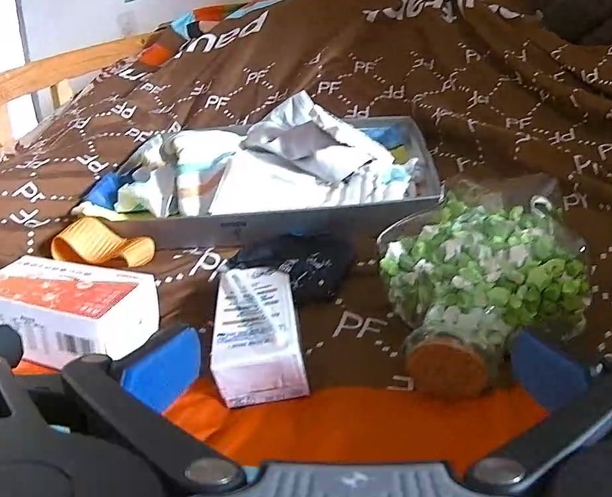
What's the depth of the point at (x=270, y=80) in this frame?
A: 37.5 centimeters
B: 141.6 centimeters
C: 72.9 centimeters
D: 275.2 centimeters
C: 72.9 centimeters
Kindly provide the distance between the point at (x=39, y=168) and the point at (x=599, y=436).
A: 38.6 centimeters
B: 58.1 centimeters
B: 58.1 centimeters
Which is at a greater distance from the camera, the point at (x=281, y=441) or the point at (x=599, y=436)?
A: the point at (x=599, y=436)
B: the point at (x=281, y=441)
B: the point at (x=281, y=441)
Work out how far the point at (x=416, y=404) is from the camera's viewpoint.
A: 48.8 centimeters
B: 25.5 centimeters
B: 25.5 centimeters
